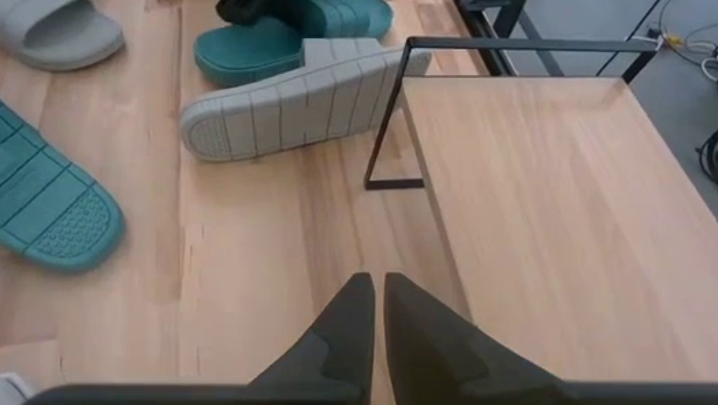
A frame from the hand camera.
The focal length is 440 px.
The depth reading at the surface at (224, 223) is 41.3cm.
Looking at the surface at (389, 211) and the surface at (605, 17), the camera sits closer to the surface at (389, 211).
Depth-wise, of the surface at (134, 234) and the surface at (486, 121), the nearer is the surface at (486, 121).
